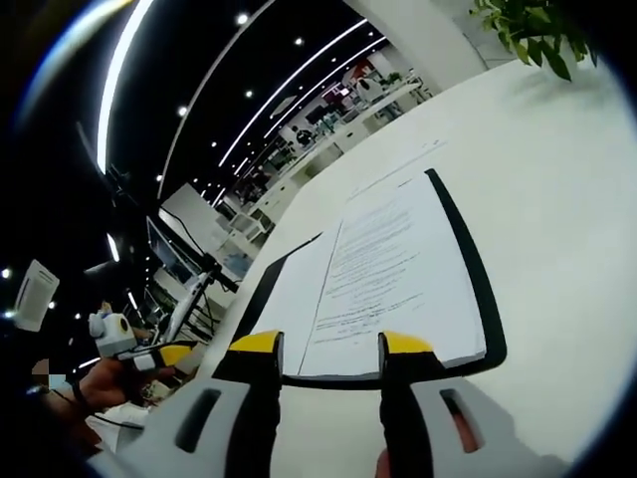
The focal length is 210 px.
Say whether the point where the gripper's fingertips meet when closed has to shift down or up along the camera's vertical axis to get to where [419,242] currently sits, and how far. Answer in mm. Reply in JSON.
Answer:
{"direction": "up", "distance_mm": 63}

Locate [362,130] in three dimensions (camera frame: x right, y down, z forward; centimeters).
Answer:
(39.5, -122.6, 203.2)

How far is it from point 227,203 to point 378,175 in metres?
5.486

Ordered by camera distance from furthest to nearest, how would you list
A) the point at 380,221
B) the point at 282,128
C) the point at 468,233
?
the point at 282,128 → the point at 380,221 → the point at 468,233

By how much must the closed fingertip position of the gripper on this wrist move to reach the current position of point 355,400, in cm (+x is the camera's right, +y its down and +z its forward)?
(2.2, 7.6, 2.1)

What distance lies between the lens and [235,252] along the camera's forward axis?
4.022 m

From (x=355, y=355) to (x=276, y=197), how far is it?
2.804m

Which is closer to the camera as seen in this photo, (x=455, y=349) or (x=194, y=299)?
(x=455, y=349)

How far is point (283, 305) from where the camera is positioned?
0.355 metres

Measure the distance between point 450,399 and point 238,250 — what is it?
4366mm

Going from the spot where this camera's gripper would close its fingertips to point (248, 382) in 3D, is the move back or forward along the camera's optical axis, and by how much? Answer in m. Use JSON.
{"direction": "back", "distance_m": 0.063}

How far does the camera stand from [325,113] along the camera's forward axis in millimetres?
4971

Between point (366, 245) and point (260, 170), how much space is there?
18.200 feet

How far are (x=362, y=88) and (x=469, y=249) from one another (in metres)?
4.637

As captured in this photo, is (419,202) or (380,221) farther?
(380,221)

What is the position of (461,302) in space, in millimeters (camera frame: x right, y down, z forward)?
(105, 45, 135)

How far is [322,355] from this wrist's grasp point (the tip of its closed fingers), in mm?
95

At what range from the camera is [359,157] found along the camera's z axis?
742 mm

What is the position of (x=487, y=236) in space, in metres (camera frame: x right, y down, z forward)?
(0.158, -0.007, 0.163)

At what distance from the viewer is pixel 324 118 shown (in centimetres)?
502.2

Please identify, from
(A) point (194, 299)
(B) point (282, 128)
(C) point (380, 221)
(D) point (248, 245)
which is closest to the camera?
(C) point (380, 221)

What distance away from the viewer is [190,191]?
4.220 metres

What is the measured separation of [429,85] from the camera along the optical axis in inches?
75.47

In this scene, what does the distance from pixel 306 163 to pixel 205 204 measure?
3111 mm

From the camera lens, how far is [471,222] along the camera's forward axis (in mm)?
189

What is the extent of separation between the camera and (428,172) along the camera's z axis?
1.049 ft

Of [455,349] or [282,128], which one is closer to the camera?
[455,349]
